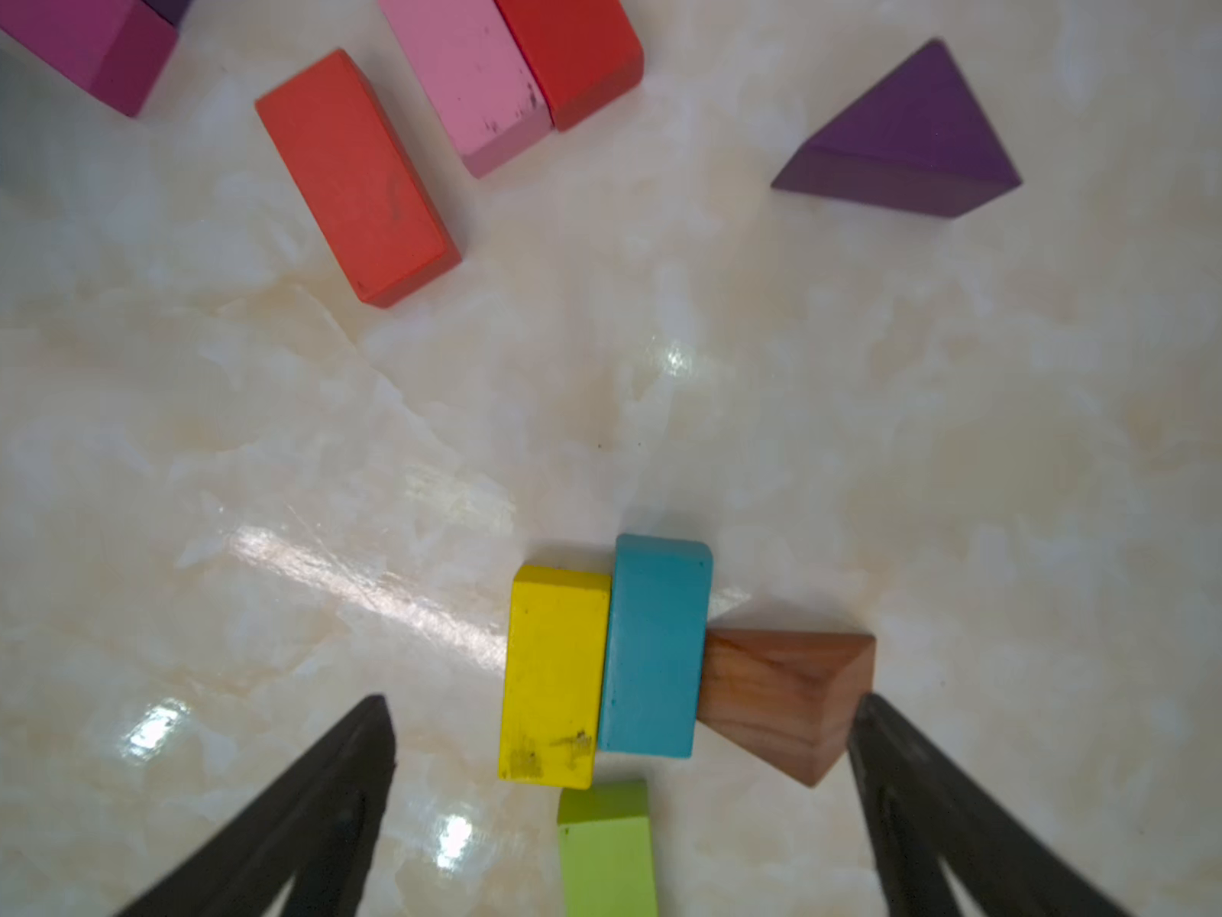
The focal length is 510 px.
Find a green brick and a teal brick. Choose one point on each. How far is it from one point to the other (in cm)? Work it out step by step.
Green brick: pixel (606, 850), depth ≈ 16.5 cm
Teal brick: pixel (654, 643), depth ≈ 16.0 cm
Difference across the image ≈ 6.6 cm
Depth difference = 16.5 − 16.0 = 0.5 cm
Distance = √(difference across the image² + depth difference²) = √(6.6² + 0.5²) = 6.6 cm
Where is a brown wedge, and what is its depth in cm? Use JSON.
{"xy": [787, 698], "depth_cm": 15.9}
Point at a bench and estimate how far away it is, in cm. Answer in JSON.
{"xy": [1015, 477], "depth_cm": 17.1}
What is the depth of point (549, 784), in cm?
16.4
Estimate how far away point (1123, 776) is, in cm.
17.9
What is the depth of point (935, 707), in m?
0.18
